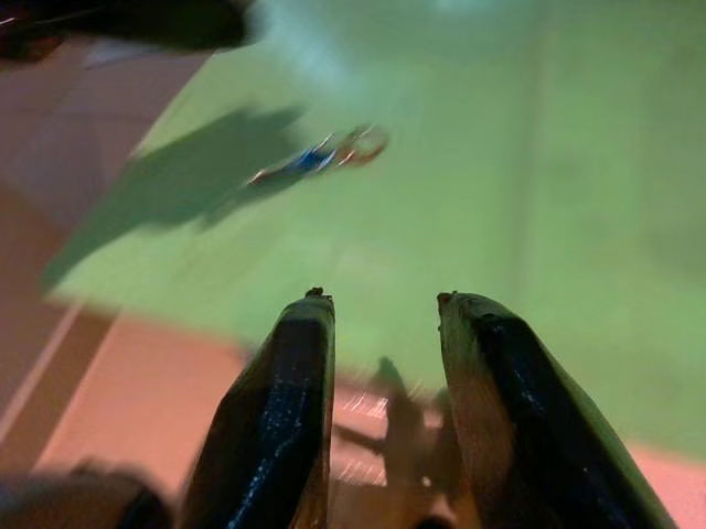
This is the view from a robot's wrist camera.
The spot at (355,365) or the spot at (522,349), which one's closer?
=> spot at (522,349)
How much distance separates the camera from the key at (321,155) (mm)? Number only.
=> 248
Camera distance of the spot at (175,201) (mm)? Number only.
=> 244
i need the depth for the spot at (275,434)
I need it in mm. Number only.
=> 59
